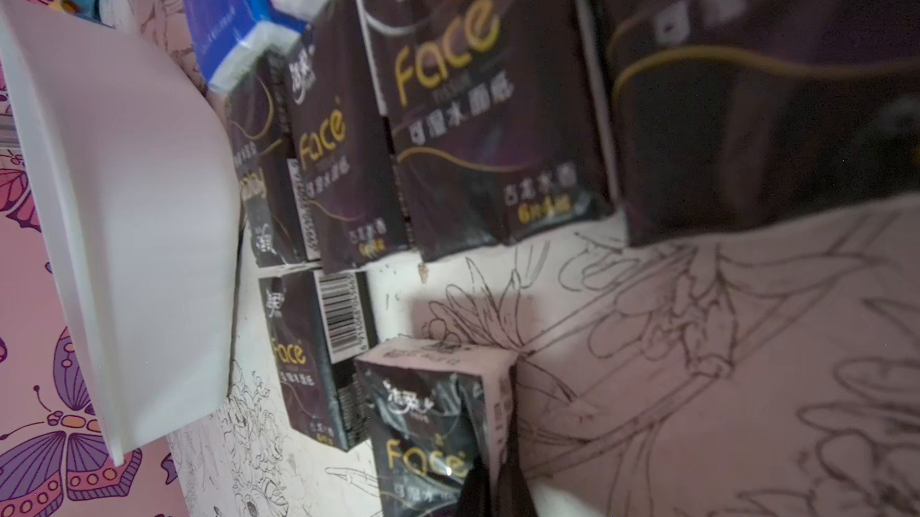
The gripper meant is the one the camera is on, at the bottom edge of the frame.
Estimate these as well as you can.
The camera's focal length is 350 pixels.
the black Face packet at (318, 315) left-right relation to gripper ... left
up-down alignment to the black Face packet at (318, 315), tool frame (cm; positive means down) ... -2.7
